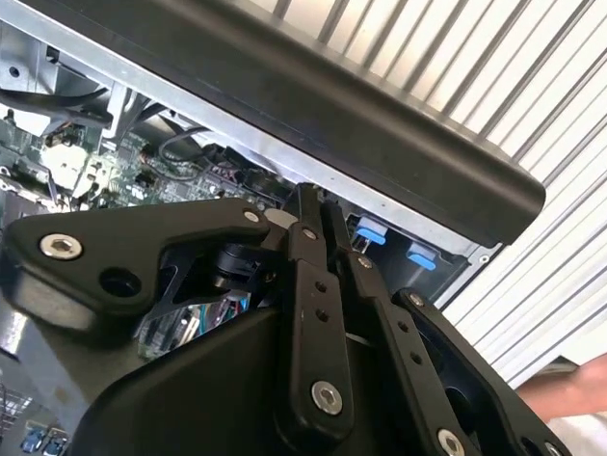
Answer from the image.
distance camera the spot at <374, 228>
20.4 cm.

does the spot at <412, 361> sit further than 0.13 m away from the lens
No.

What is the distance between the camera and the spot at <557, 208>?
35.2 cm.

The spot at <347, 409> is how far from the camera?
6.6 cm.

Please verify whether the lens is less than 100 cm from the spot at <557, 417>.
Yes.

